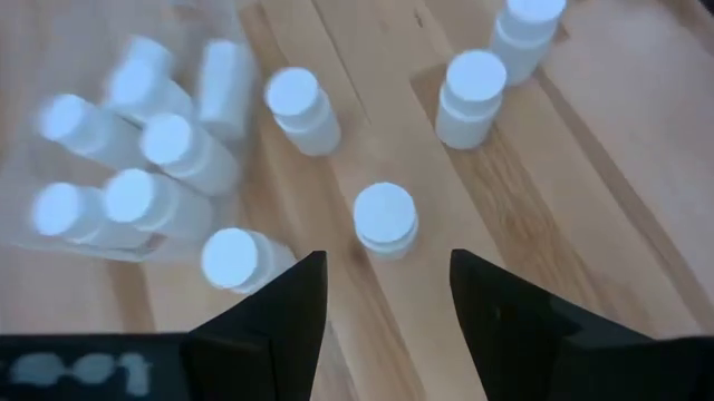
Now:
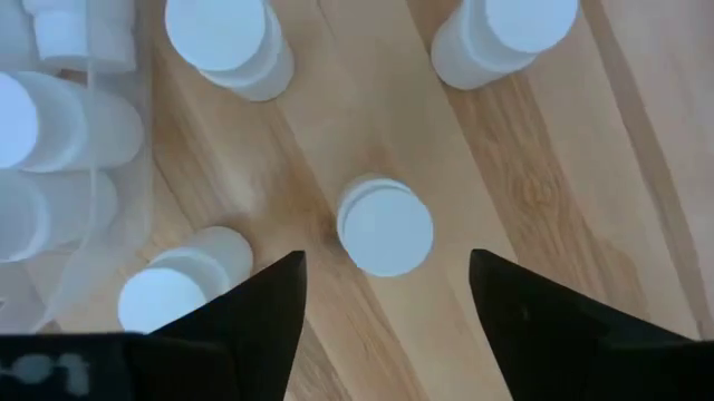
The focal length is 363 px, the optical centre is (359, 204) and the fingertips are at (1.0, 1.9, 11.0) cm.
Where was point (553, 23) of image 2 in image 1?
[489, 78]
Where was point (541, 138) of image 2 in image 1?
[527, 185]
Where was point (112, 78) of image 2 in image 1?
[229, 142]
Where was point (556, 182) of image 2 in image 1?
[545, 220]
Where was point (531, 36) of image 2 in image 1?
[477, 89]
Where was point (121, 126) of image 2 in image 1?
[227, 166]
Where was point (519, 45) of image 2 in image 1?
[470, 95]
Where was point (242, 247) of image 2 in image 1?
[289, 253]
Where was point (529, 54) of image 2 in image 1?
[482, 103]
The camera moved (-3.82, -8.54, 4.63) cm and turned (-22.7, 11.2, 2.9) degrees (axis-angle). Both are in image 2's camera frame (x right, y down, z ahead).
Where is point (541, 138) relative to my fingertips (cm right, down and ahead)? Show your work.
Match in image 1: (527, 185)
Lens distortion: small
Corrected for the turn = (527, 185) rotated by (22.7, -11.2, -2.9) degrees = (454, 29)
Parallax in y = 29 - 138 = -109 px
Pixels from centre = 29 - 204 = -175 px
Depth = (focal length × move down - pixels from centre × move ahead) / parallax = (363 × (-8.54) - (-175) × 4.63) / (-109) = (-3100.02 - (-810.25)) / (-109) = -2289.77 / (-109) = 21.0 cm
Right of the camera = (x - centre x) × depth / focal length = (541 - 359) × 21.0 / 363 = 10.5 cm
Down from the camera = (y - centre y) × depth / focal length = (138 - 204) × 21.0 / 363 = -3.8 cm
Offset = (right, down, depth) - fingertips = (10.5, -3.8, 21.0) - (1.0, 1.9, 11.0) = (9.5, -5.7, 10.0) cm
If I closed now, would that point be between the fingertips? no
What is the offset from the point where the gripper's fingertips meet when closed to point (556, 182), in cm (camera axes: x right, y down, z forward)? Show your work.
Match in image 1: (545, 220)
Lens distortion: small
Corrected for the turn = (545, 220) rotated by (22.7, -11.2, -2.9) degrees = (468, 67)
Parallax in y = 67 - 182 = -115 px
Pixels from centre = 67 - 204 = -137 px
Depth = (focal length × move down - pixels from centre × move ahead) / parallax = (363 × (-8.54) - (-137) × 4.63) / (-115) = (-3100.02 - (-634.31)) / (-115) = -2465.71 / (-115) = 21.4 cm
Right of the camera = (x - centre x) × depth / focal length = (556 - 359) × 21.4 / 363 = 11.6 cm
Down from the camera = (y - centre y) × depth / focal length = (182 - 204) × 21.4 / 363 = -1.3 cm
Offset = (right, down, depth) - fingertips = (11.6, -1.3, 21.4) - (1.0, 1.9, 11.0) = (10.6, -3.2, 10.4) cm
If I closed now, would that point be between the fingertips? no
